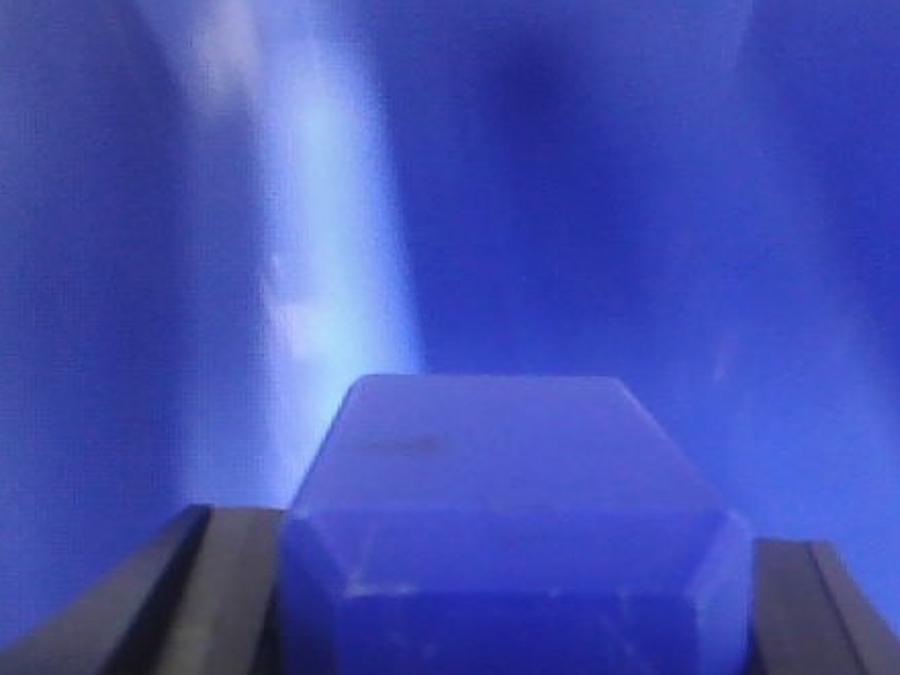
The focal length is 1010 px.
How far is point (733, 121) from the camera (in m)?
0.460
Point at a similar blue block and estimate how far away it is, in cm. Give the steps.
Pixel: (516, 575)
Edges: (285, 645), (743, 645)
Size in the image = 743 − 285 = 458 px
Actual size ≈ 4.0 cm
Distance = focal length × actual size / size in the image = 1010 × 4.0 / 458 = 8.8 cm
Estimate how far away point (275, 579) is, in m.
0.099
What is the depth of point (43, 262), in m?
0.334
